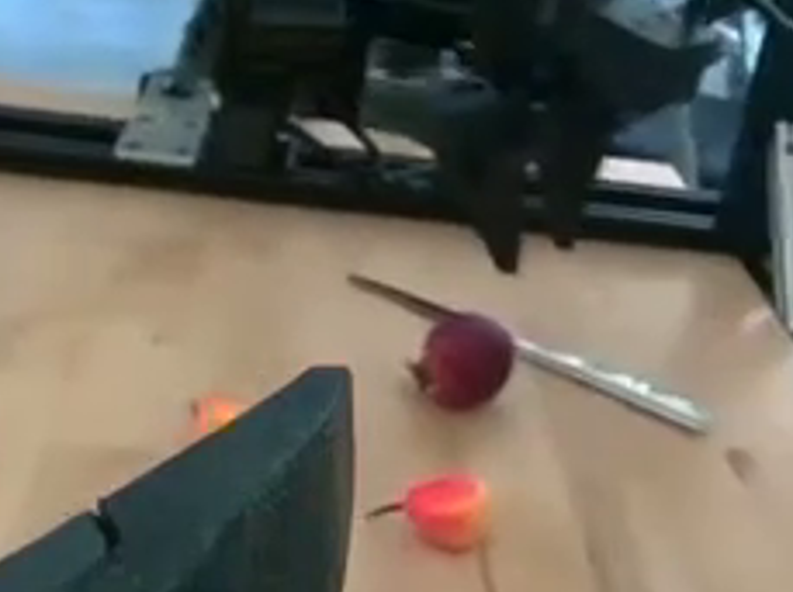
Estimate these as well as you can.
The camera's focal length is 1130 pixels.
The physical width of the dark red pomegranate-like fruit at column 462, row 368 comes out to 4.6 centimeters.
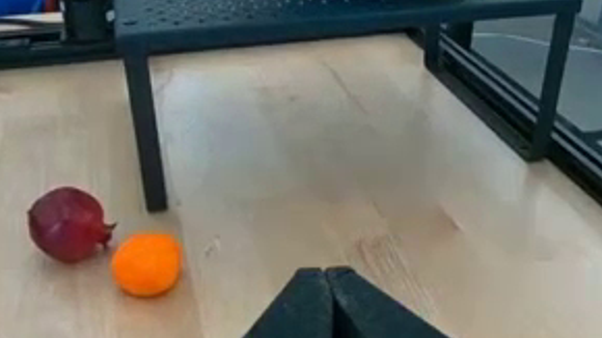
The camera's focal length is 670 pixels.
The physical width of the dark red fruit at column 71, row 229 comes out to 4.7 centimeters.
